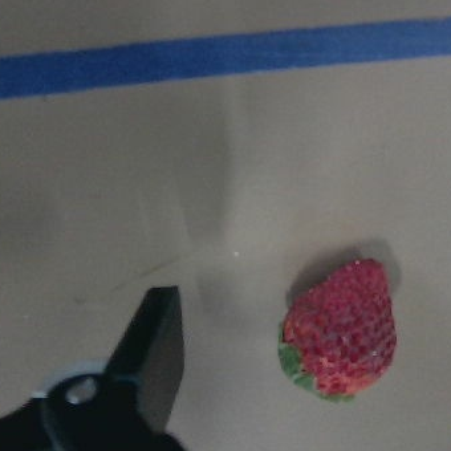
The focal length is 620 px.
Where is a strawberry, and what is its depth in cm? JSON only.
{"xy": [338, 332], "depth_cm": 16.3}
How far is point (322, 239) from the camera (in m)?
0.17
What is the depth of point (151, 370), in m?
0.11
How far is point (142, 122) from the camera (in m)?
0.14
